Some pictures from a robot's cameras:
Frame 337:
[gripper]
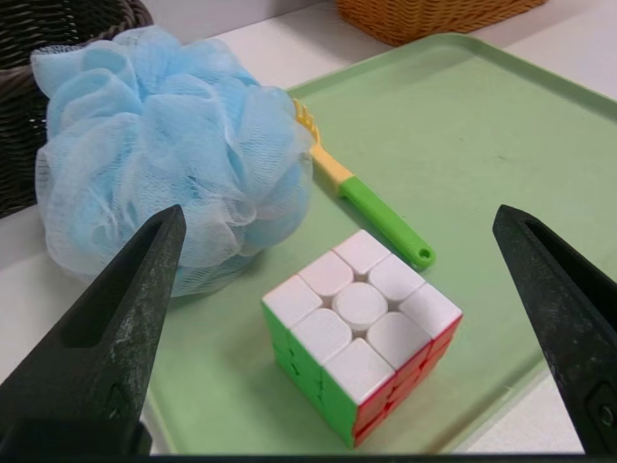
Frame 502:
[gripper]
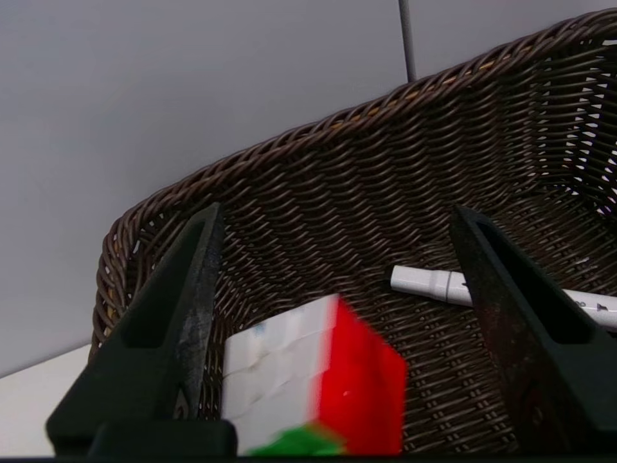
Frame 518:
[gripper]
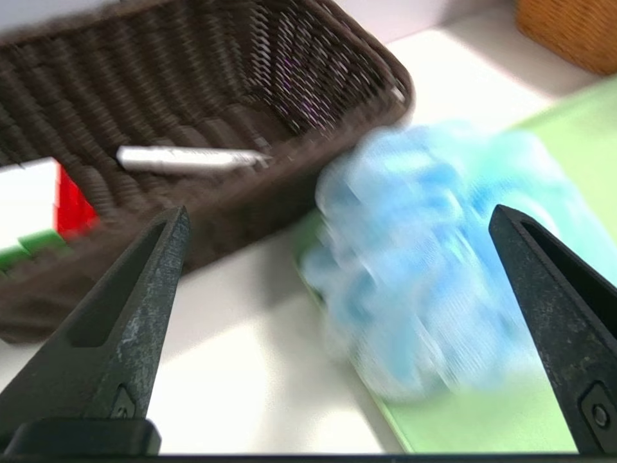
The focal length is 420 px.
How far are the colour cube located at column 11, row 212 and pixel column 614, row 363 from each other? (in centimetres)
26.4 centimeters
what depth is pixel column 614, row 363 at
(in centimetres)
7.1 centimeters
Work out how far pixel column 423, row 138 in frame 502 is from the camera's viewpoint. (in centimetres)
22.9 centimeters
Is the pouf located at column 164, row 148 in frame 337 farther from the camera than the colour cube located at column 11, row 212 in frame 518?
no
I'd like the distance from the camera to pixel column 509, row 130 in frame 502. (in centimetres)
24.1 centimeters
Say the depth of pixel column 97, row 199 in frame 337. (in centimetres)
16.4 centimeters
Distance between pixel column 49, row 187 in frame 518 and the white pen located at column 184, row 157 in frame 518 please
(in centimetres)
9.6 centimeters
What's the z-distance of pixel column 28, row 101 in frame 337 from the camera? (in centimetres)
21.1 centimeters
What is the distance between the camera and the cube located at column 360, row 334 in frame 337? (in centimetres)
15.3 centimeters
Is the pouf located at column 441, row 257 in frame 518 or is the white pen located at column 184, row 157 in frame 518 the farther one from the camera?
the white pen
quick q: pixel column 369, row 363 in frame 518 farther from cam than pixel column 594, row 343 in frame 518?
yes
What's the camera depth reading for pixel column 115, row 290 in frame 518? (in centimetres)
8.6 centimeters
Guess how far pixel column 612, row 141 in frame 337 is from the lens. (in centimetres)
30.4 centimeters
